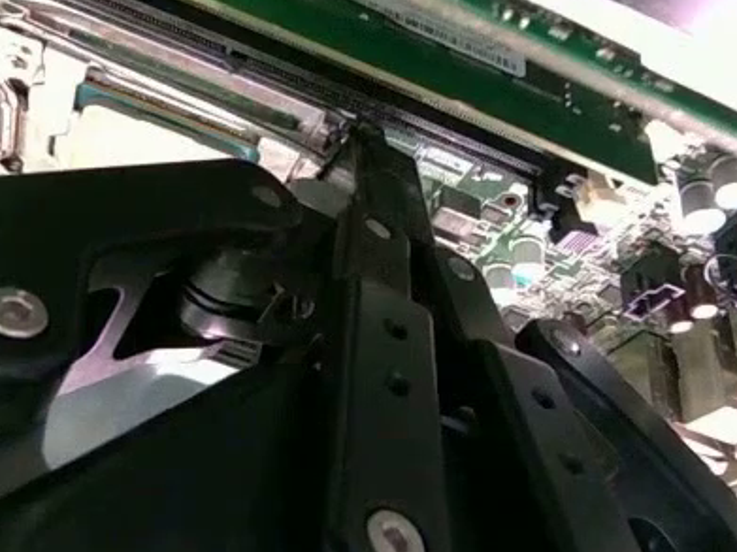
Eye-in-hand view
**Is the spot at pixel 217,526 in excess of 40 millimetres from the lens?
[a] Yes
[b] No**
[a] Yes

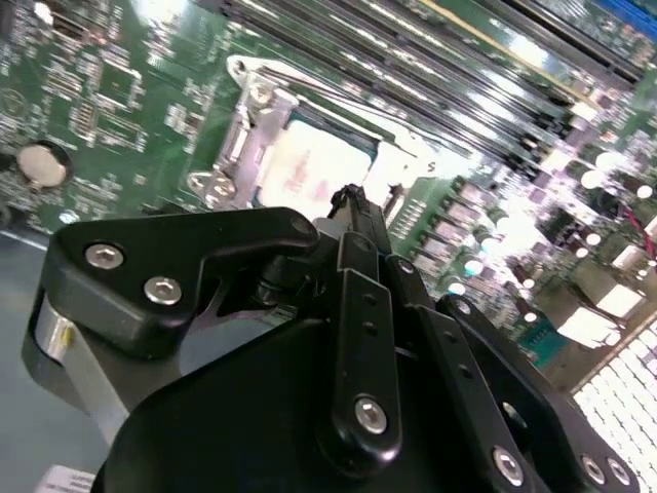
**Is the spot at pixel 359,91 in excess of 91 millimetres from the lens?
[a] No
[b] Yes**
[b] Yes

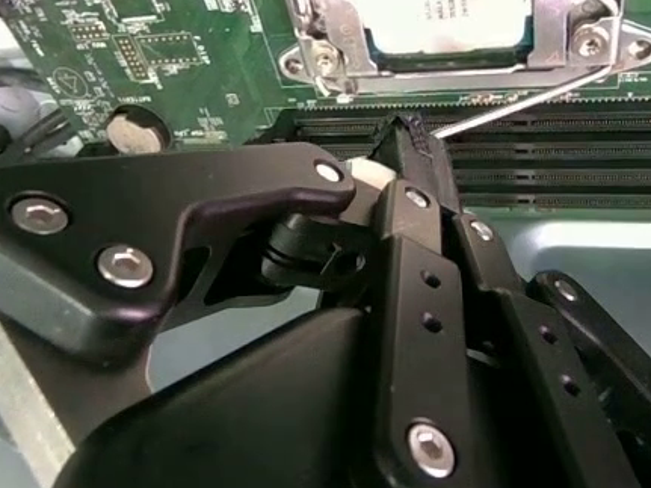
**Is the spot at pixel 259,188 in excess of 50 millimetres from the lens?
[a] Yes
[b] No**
[a] Yes

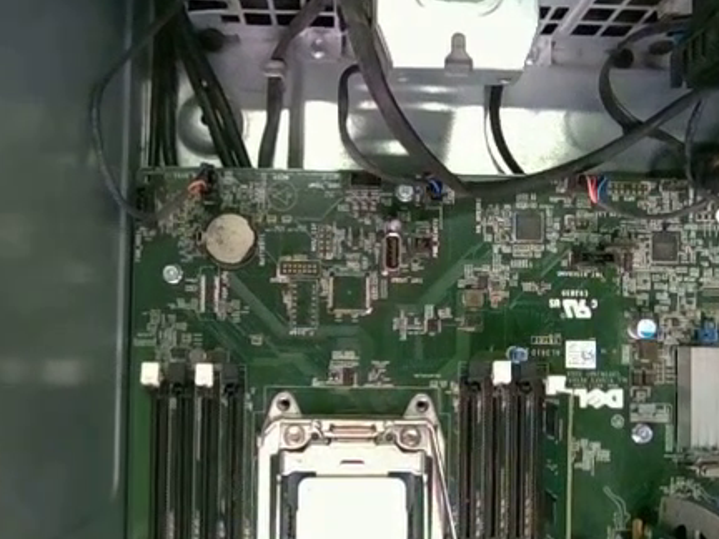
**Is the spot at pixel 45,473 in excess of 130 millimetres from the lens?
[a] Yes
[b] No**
[a] Yes

